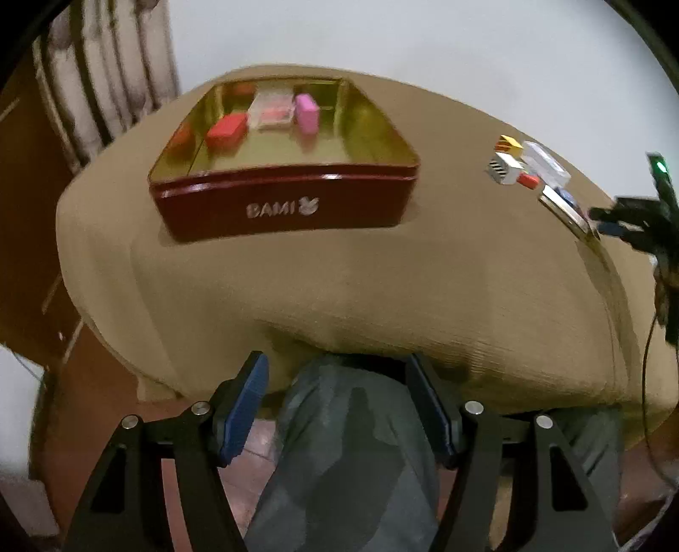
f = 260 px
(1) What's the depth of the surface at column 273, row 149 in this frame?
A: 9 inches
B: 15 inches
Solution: A
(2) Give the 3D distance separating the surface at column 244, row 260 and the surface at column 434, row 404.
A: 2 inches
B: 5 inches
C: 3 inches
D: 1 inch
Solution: B
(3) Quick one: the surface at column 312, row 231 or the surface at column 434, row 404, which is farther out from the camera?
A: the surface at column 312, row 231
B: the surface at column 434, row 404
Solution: A
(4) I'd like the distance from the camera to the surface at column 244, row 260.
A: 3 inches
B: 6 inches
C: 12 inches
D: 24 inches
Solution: B
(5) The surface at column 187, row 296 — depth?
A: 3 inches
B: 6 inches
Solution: B
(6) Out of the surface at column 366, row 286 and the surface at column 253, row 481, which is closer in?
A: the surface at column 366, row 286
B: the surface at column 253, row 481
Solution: A
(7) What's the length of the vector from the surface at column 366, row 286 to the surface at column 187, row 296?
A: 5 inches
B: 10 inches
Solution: A
